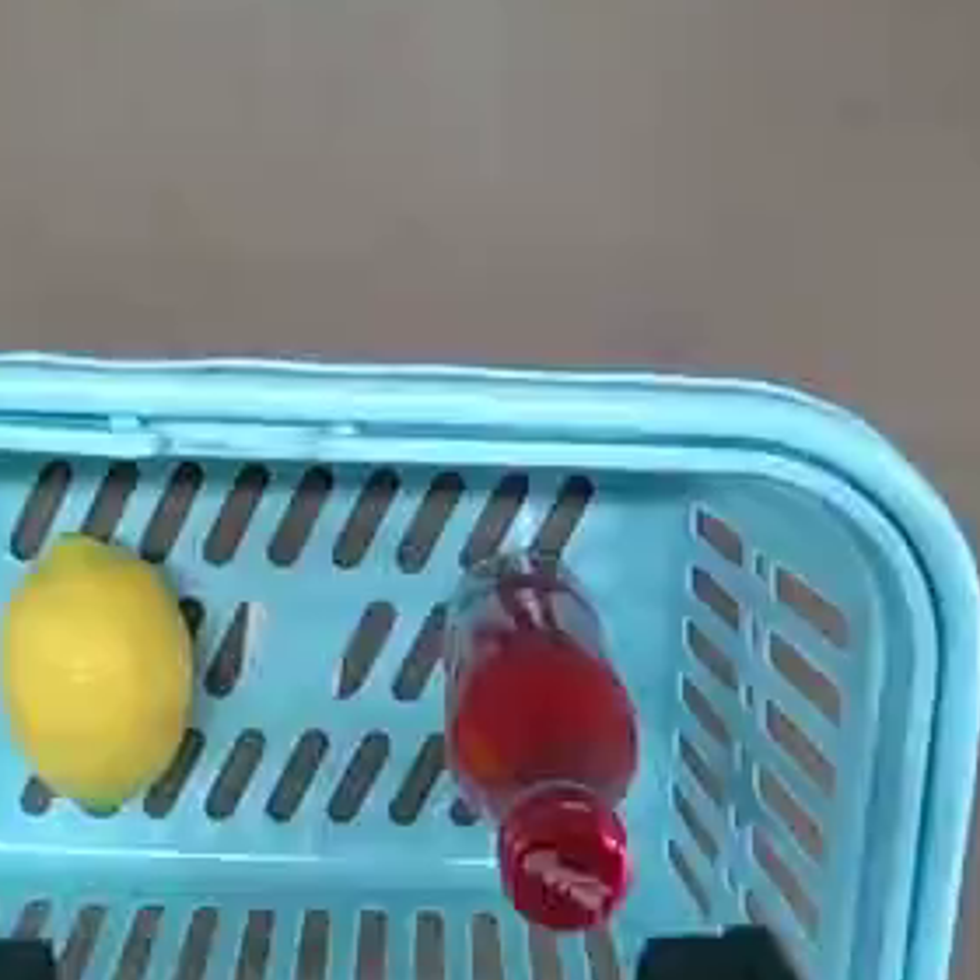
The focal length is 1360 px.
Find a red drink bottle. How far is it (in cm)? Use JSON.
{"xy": [537, 733], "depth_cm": 33.6}
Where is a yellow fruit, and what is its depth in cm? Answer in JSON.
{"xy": [99, 670], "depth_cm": 40.9}
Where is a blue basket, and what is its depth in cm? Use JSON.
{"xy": [225, 404], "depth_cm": 27.2}
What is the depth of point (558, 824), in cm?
29.1
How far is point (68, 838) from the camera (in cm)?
48.2
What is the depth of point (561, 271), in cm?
44.2
